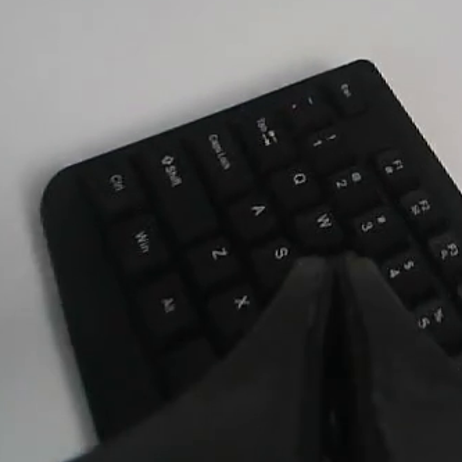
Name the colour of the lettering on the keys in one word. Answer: White
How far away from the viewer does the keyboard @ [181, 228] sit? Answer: 0.234 meters.
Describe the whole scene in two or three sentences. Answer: A black keyboard lies at an angle on a plain, pale surface, with its left-hand side in view. Dark, blurry gripper fingers reach in from the bottom of the photo and cover some of the keys. The lighting is dim.
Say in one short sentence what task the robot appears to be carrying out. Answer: The gripper appears to be reaching toward the keys, perhaps to press one.
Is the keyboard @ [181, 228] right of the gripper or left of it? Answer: Left.
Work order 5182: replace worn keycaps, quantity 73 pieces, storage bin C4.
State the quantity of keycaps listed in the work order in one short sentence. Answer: The work order lists 73 pieces.
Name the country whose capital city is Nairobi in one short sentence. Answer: Nairobi is the capital of Kenya.
